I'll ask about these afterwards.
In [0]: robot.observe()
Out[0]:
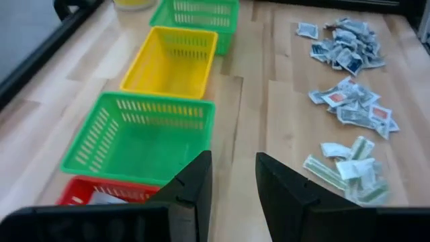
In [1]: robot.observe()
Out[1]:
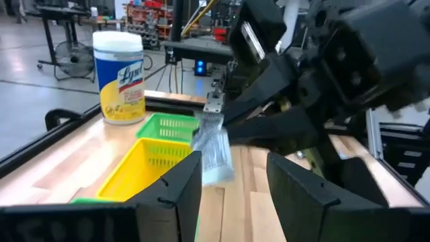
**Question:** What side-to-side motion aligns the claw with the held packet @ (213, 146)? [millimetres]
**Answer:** Left by 12 millimeters

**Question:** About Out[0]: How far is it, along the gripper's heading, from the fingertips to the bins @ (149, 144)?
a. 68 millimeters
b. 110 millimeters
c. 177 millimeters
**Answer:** c

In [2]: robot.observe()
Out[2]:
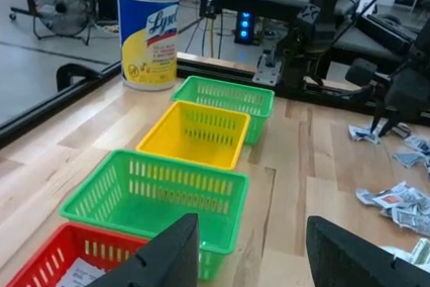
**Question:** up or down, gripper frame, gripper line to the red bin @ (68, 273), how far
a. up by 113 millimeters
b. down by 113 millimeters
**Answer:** b

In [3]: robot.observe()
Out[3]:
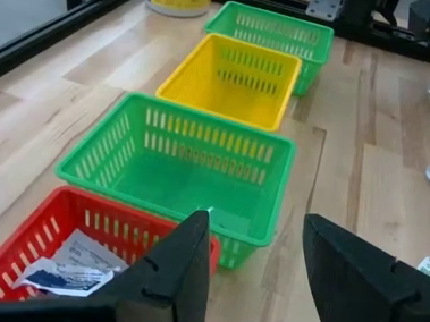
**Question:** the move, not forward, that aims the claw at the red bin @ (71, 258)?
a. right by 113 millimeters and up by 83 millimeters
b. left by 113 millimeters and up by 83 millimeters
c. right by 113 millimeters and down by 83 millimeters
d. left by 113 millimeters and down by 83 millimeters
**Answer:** d

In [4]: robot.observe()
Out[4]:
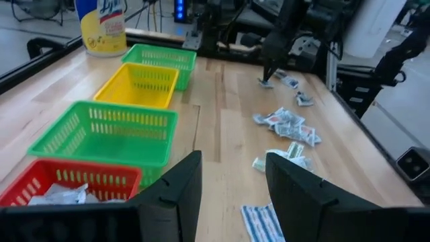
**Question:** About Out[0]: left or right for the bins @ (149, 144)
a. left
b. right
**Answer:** a

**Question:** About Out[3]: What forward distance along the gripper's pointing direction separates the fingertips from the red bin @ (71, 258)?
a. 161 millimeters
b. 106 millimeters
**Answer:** b

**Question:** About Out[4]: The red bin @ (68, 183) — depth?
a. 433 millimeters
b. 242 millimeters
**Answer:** b

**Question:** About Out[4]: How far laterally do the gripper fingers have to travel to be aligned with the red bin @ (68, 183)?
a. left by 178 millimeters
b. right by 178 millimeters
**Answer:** a

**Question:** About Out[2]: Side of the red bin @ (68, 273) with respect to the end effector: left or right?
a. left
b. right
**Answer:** a

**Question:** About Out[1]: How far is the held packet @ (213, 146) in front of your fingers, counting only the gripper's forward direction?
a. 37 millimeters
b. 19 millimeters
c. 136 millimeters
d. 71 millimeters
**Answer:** b

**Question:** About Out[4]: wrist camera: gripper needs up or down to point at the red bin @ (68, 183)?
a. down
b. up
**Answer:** a

